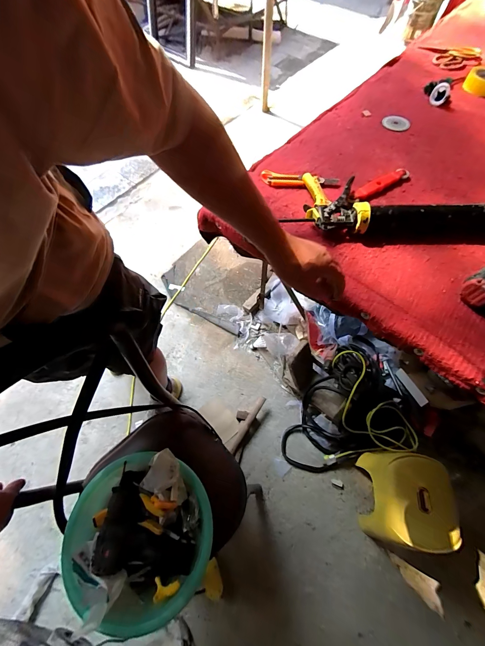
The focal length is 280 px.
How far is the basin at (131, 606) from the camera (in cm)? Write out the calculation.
Edge pixels: (138, 452), (138, 636)
Actual span across the view ≈ 39.7 cm
Span in pixels = 636 − 452 = 184 px
Depth = focal length × actual span ÷ span in pixels = 280 × 39.7 ÷ 184 = 60.4 cm
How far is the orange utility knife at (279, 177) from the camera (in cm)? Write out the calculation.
Edge pixels: (260, 177), (338, 186)
Actual span across the view ≈ 20.0 cm
Span in pixels = √((338 − 260)² + (186 − 177)²) = 79 px
Depth = focal length × actual span ÷ span in pixels = 280 × 20.0 ÷ 79 = 70.9 cm
